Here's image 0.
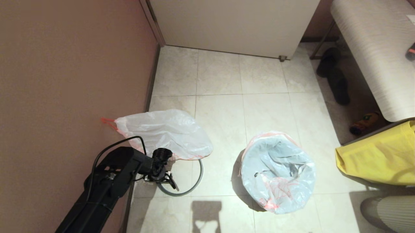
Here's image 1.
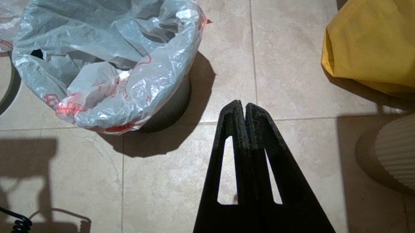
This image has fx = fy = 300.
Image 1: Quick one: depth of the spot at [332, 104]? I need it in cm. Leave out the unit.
66.9
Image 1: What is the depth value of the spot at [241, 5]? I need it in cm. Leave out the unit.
72.3
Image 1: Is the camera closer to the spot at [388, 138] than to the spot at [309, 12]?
yes
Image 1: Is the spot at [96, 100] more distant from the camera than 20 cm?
yes
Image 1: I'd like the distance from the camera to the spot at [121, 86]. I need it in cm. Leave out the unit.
44.1
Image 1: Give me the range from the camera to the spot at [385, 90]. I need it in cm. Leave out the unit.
62.9
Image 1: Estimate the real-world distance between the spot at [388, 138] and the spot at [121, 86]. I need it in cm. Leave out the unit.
47.1
